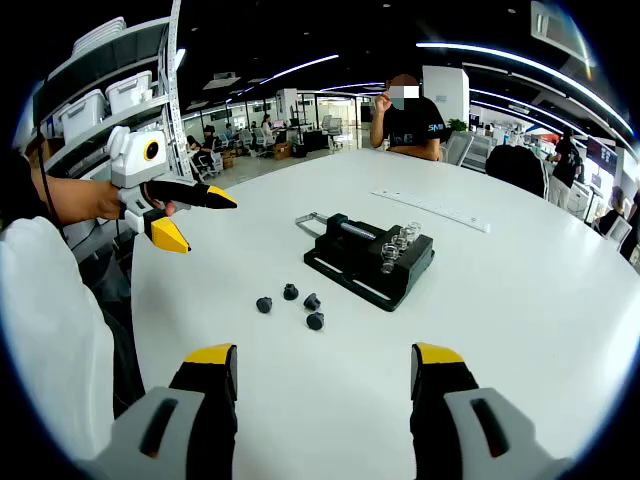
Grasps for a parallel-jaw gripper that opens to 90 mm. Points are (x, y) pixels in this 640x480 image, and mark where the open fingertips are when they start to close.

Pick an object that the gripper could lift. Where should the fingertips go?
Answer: [[296, 324], [334, 318]]

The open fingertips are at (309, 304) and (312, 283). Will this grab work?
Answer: No

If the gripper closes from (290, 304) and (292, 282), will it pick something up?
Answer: Yes

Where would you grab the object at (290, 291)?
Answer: [[285, 308], [295, 279]]

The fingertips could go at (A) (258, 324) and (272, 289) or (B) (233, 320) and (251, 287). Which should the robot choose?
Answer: A

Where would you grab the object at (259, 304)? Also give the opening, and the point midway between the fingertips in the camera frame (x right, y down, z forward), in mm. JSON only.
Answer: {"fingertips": [[262, 318], [268, 295]], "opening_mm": 35, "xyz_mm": [-68, 69, 240]}

